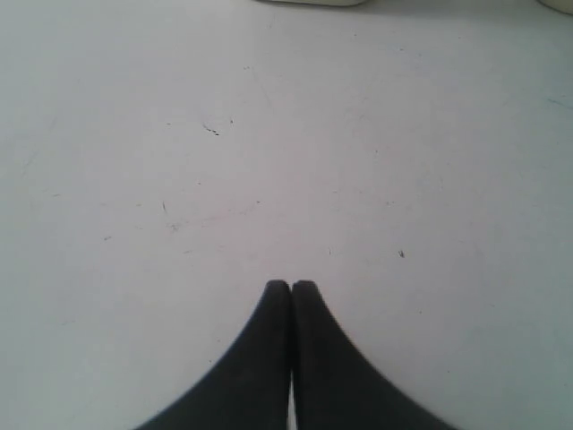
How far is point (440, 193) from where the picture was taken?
28.0 cm

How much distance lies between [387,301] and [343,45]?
0.781 ft

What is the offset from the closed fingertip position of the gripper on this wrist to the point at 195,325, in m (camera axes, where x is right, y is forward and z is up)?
(-0.044, 0.092, -0.030)

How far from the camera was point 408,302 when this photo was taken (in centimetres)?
22.8

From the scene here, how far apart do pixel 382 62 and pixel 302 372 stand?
1.088 feet

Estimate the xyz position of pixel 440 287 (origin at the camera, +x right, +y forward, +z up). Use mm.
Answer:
(83, 235, -49)

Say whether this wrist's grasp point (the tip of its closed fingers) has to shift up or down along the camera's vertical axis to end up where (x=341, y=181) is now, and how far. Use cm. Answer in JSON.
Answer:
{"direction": "up", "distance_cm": 4.1}

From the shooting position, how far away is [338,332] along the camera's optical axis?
0.293 ft

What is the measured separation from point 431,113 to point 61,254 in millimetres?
263

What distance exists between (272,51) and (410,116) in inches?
4.97

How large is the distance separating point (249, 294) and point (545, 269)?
16.5 centimetres

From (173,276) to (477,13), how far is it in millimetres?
386

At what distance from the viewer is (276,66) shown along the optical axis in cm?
35.4

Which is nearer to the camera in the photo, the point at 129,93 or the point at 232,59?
the point at 129,93

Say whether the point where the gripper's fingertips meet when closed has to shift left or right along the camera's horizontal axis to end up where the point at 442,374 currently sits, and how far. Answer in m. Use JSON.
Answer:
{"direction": "right", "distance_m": 0.071}

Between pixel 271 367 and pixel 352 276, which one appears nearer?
pixel 271 367

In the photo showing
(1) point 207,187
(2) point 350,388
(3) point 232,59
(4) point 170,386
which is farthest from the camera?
(3) point 232,59

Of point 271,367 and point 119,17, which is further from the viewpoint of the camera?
point 119,17

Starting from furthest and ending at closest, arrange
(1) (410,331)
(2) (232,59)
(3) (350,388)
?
(2) (232,59)
(1) (410,331)
(3) (350,388)

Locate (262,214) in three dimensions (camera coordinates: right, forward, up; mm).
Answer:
(-13, 258, -11)

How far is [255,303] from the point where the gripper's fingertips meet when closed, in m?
0.105

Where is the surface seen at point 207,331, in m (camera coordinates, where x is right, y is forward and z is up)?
(-0.037, 0.210, -0.064)

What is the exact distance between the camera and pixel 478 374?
20.6 centimetres

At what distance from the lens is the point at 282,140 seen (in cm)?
30.0

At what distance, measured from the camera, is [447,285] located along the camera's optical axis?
0.774 ft

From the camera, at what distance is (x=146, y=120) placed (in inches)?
11.95

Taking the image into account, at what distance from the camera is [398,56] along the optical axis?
37.4 centimetres
